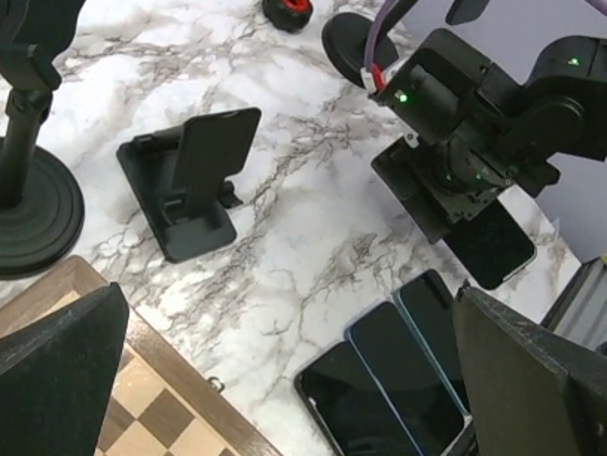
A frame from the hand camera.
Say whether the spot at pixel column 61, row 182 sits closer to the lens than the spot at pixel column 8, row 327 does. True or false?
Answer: False
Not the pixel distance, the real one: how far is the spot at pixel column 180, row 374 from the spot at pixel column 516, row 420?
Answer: It's about 35.7 centimetres.
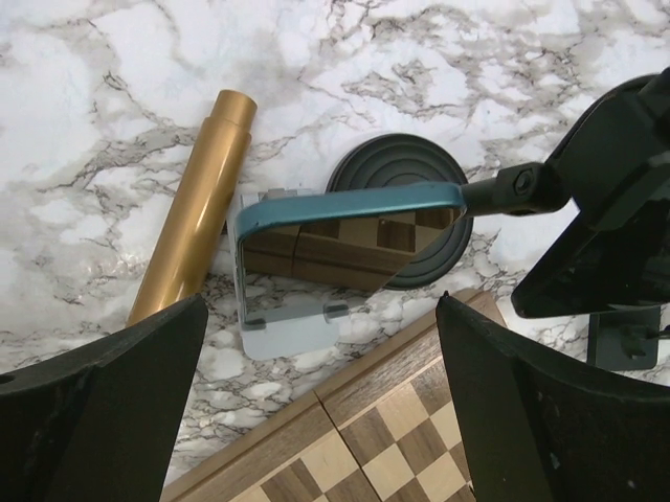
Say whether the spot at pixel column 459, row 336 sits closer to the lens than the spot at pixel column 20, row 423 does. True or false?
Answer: False
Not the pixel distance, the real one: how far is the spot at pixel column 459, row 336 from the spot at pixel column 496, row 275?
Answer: It's about 22.3 centimetres.
